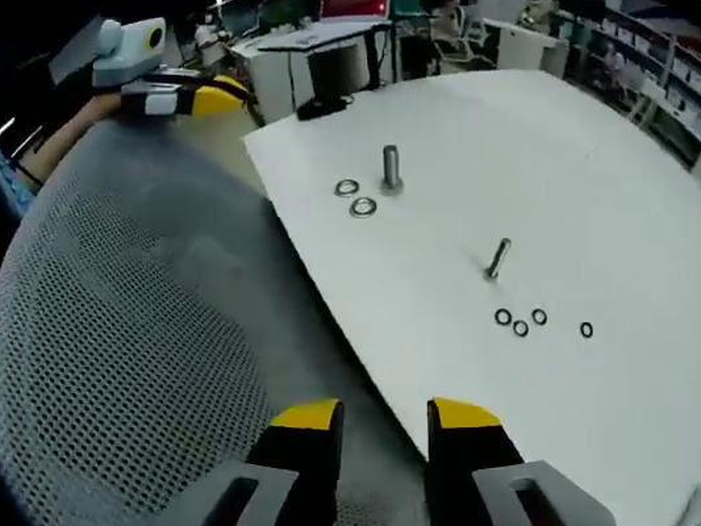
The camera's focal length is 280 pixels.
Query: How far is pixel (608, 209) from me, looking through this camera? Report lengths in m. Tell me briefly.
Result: Relative to the camera, pixel (608, 209) sits at a depth of 0.312 meters.
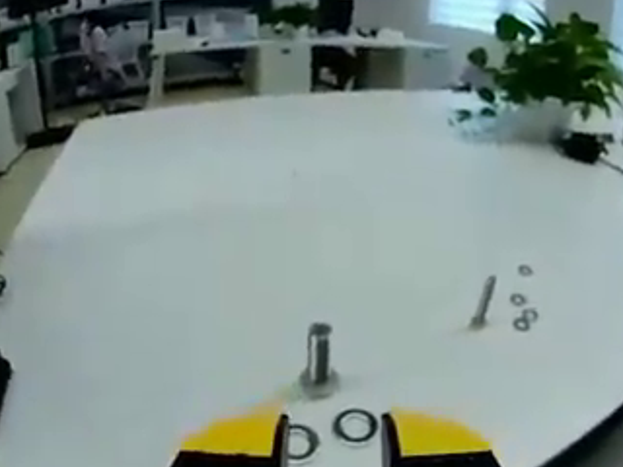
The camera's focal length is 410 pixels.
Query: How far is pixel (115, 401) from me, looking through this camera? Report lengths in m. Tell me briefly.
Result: Relative to the camera, pixel (115, 401) sits at a depth of 0.314 meters.
